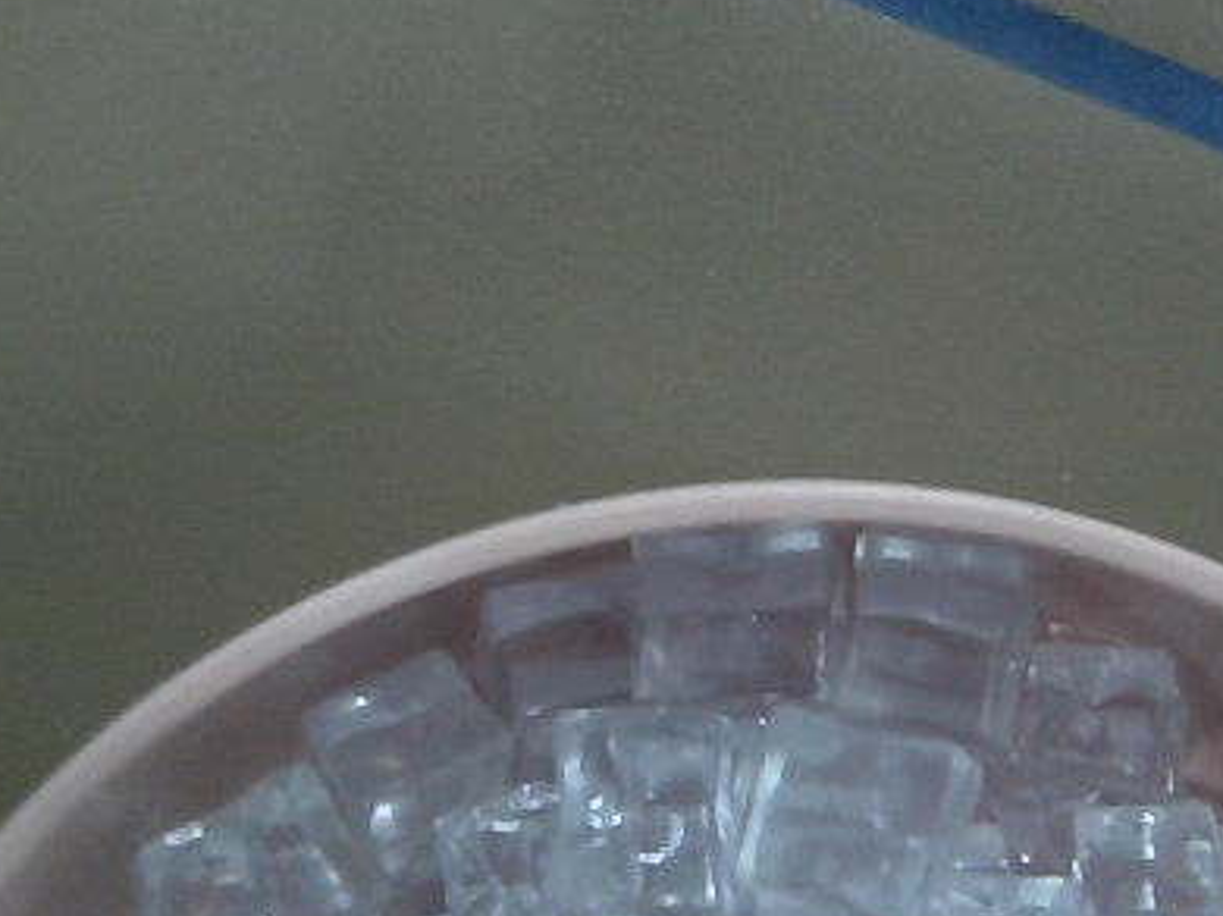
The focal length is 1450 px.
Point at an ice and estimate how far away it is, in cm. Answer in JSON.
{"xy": [741, 603], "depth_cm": 17.6}
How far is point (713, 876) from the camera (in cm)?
17.6
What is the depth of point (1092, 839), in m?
0.186
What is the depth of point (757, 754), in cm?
17.2
